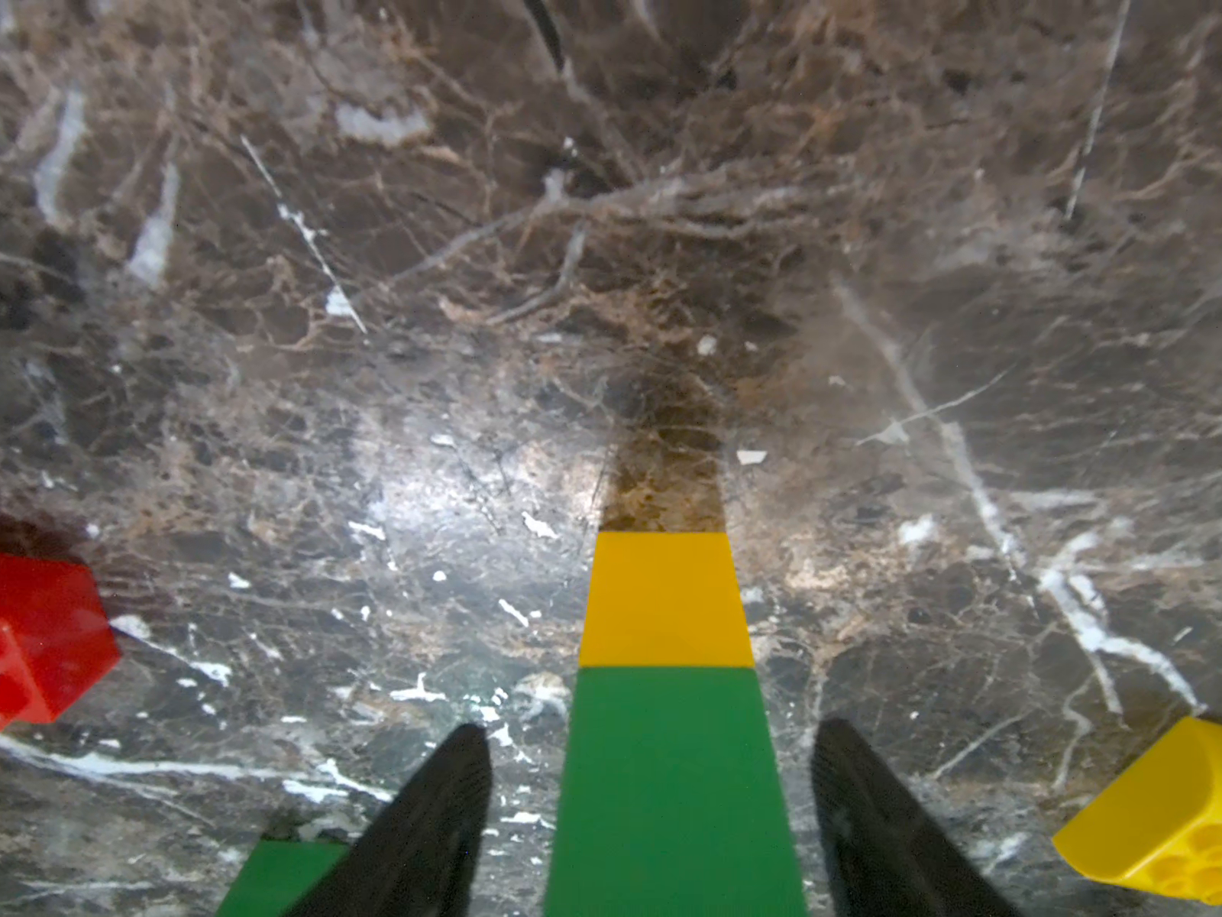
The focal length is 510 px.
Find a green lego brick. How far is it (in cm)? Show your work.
Location: (672, 842)
Endpoints: (562, 792), (780, 792)
Apparent span = 780 − 562 = 218 px
Actual span ≈ 3.1 cm
Depth = focal length × actual span ÷ apparent span = 510 × 3.1 ÷ 218 = 7.3 cm
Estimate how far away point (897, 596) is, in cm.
13.4
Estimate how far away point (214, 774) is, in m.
0.17
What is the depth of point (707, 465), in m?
0.12
